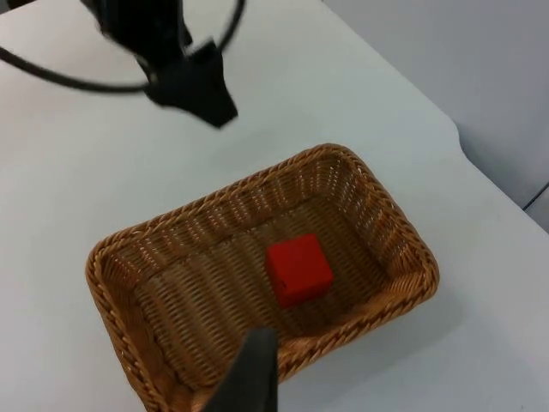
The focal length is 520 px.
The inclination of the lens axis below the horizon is 60°.
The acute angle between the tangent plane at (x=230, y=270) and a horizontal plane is 2°.
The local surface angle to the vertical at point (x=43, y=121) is 90°.
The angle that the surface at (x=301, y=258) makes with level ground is 0°.
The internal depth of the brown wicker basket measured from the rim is 5cm.
